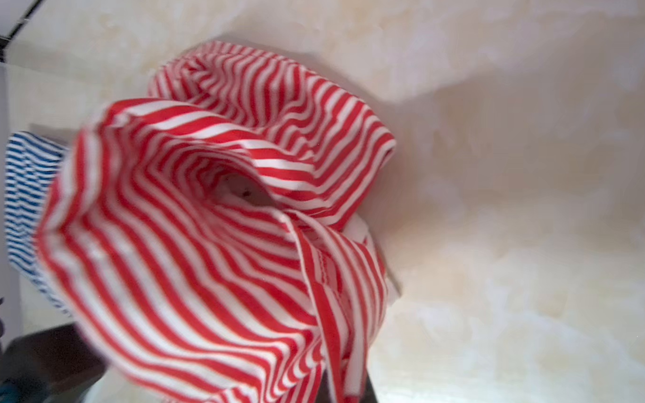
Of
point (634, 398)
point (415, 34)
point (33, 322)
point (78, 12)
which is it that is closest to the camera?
point (634, 398)

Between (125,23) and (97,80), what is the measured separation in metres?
0.077

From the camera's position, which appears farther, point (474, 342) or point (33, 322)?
point (33, 322)

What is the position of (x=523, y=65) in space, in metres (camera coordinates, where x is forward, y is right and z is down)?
(0.133, 0.088, -0.056)

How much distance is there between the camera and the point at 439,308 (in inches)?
6.14

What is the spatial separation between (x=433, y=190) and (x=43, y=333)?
18.9cm

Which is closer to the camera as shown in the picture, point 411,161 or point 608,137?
point 608,137

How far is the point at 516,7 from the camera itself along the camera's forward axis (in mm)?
134

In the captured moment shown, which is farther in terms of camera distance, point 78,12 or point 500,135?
point 78,12

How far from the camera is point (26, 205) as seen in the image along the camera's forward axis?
436 mm

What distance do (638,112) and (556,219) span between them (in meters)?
0.046

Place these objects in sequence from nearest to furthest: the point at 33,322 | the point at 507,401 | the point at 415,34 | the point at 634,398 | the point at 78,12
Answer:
the point at 634,398 → the point at 507,401 → the point at 415,34 → the point at 78,12 → the point at 33,322

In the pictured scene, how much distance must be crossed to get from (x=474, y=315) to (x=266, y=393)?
10.6cm

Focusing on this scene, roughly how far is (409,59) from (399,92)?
0.016 metres

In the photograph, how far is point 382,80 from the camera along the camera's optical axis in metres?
0.172

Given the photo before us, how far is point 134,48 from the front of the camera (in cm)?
32.5

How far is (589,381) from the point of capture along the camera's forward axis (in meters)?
0.121

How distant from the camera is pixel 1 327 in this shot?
569 millimetres

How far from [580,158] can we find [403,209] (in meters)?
0.079

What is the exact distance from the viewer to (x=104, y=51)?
36.1 cm

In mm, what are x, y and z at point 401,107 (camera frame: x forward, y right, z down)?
(166, 42, -47)

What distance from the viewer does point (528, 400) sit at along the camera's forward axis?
13.4 cm

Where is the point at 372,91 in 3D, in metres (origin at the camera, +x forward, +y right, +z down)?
(0.175, 0.029, -0.058)
